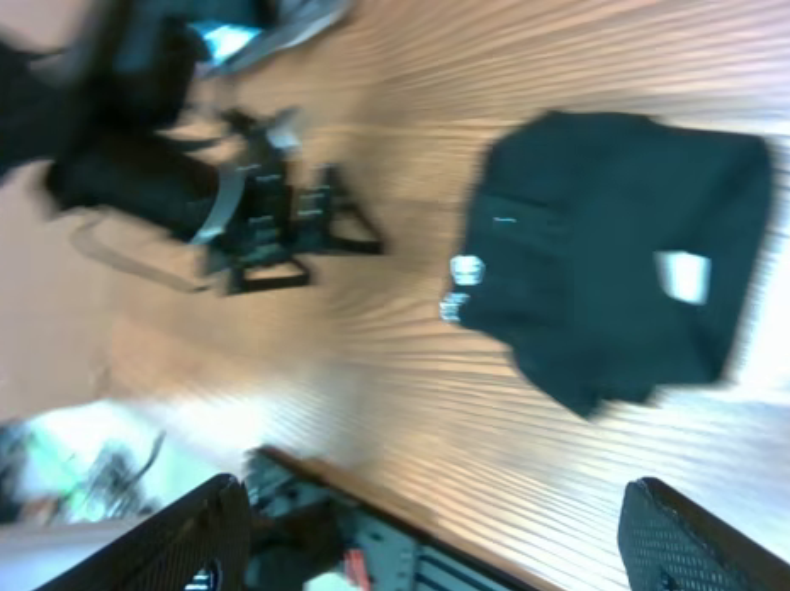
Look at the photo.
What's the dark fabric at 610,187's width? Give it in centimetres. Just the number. 19.9
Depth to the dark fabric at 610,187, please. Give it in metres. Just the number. 0.355
